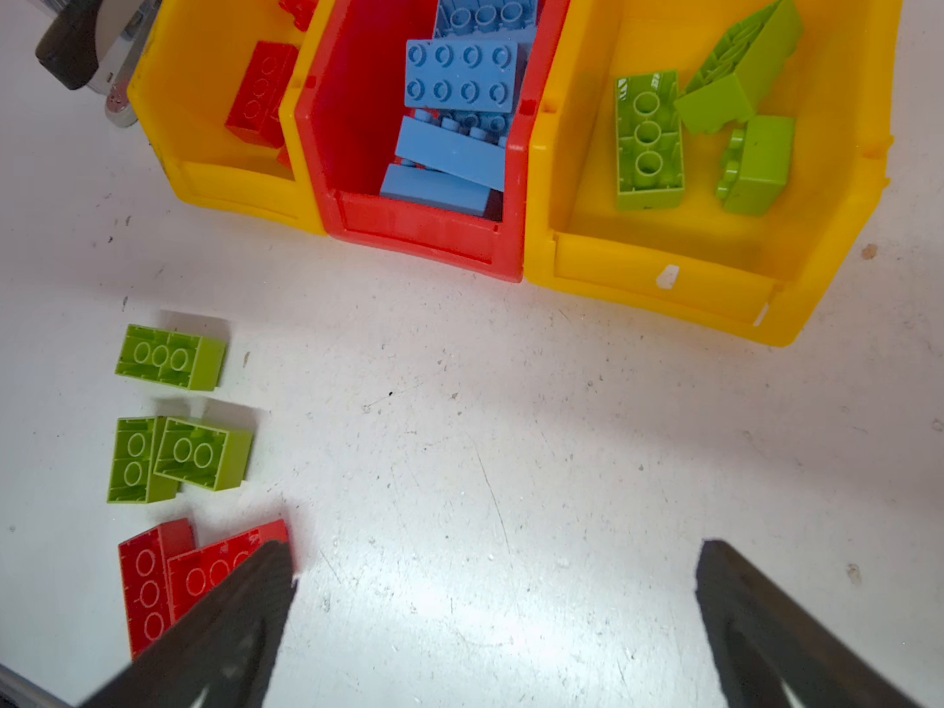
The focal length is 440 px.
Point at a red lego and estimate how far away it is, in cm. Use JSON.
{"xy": [255, 109], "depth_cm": 29.7}
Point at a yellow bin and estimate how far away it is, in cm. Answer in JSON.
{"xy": [719, 269], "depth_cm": 18.3}
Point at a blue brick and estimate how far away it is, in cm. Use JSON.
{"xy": [433, 144], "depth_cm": 22.5}
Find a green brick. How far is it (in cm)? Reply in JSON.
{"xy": [728, 87], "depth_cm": 19.2}
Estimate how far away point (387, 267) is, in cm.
27.6
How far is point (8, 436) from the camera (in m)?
0.331
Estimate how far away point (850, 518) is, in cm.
19.2
